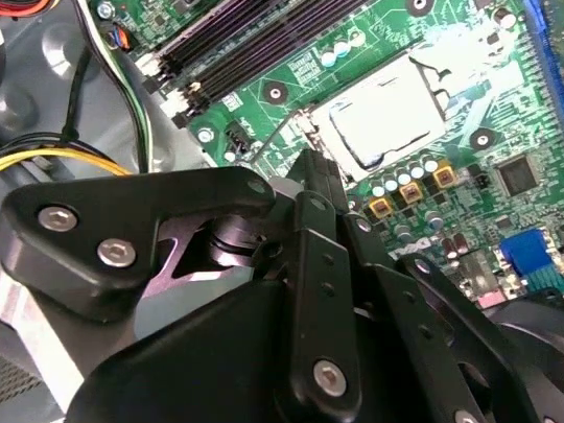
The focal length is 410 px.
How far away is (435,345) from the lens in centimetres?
8.3

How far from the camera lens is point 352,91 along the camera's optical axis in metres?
0.192

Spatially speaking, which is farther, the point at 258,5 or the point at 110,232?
the point at 258,5

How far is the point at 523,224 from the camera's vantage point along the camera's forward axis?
23.2 cm

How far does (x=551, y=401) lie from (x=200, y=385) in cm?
7.6

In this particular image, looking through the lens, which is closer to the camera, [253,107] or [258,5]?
[258,5]

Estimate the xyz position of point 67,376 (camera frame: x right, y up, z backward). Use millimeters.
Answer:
(-36, -28, -69)

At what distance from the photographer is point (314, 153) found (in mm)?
161

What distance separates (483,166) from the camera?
0.215 meters

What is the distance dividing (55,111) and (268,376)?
0.721 ft

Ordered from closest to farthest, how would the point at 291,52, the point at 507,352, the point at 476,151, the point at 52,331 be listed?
the point at 52,331
the point at 507,352
the point at 291,52
the point at 476,151

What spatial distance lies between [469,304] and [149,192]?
8.7 cm

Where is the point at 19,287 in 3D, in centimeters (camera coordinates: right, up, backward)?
(-4.7, -1.4, -7.3)

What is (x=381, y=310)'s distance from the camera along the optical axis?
3.59 inches

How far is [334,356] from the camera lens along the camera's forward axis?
0.069 metres

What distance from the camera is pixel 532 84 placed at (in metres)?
0.190

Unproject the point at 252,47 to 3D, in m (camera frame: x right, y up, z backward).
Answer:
(-0.014, 0.075, -0.186)

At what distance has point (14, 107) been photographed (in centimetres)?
23.0

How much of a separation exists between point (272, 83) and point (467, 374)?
0.152m

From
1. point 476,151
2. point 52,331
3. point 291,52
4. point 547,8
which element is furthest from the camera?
point 476,151

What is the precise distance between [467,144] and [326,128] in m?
0.073

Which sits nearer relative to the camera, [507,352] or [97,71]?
[507,352]

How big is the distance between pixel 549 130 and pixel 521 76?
3.3 cm
